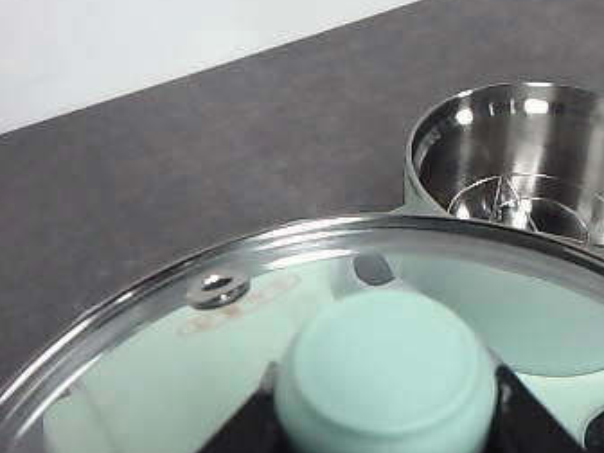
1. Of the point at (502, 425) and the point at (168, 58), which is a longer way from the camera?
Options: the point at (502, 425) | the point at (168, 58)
the point at (168, 58)
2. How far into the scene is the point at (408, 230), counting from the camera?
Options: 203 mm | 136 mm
203 mm
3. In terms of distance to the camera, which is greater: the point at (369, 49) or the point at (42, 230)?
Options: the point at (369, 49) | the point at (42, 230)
the point at (369, 49)
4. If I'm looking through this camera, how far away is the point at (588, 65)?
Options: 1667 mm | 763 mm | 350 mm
763 mm
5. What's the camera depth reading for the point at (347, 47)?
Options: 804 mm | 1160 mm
804 mm
